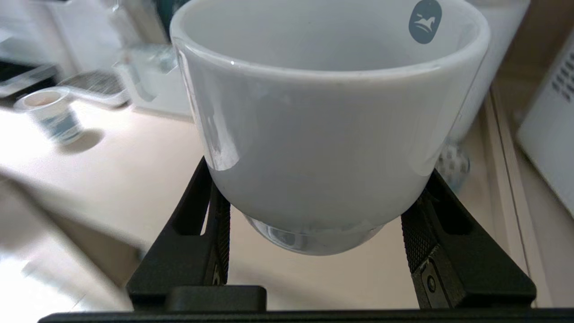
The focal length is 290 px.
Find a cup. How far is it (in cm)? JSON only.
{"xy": [45, 104], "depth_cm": 54.7}
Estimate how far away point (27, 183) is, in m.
0.534
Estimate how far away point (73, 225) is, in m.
0.665
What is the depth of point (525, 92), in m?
0.616
